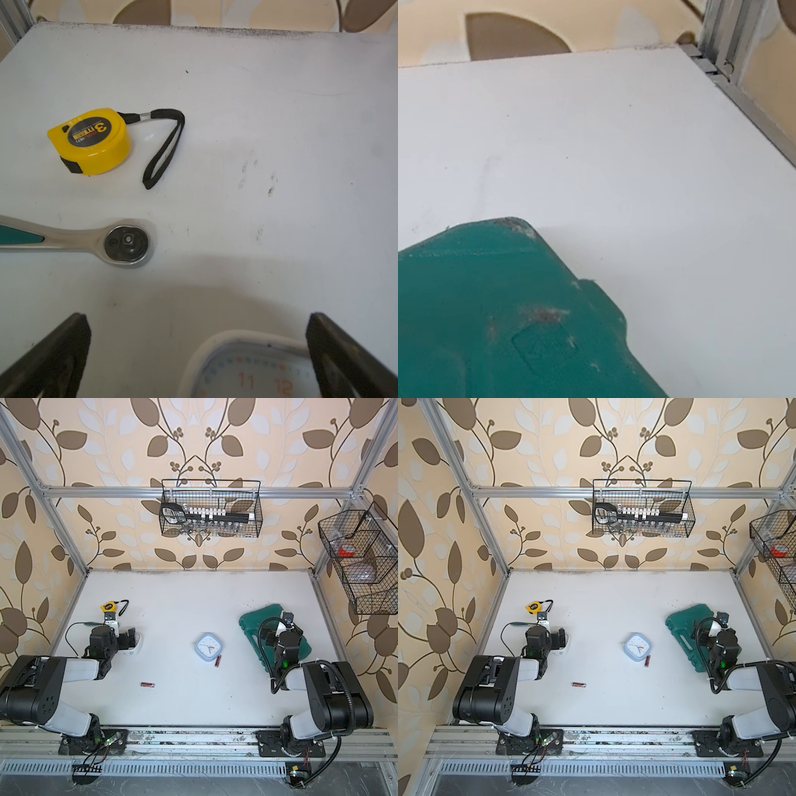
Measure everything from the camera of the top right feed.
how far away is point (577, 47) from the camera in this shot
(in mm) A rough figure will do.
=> Roughly 517 millimeters.
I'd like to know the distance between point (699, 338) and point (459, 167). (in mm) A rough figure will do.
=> About 178 millimeters.
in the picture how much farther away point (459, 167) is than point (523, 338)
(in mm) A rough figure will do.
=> That's about 154 millimeters.
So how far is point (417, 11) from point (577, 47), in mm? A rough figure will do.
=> About 160 millimeters.
